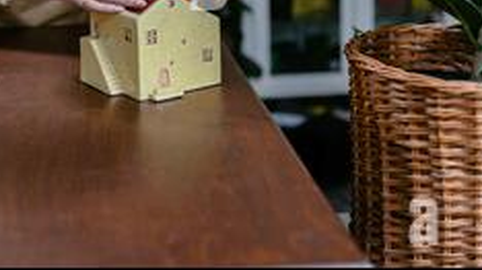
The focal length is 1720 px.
Can you estimate how long the yellow wooden house-shaped planter is? No need to be exact. Don't use digits.
eighteen centimetres
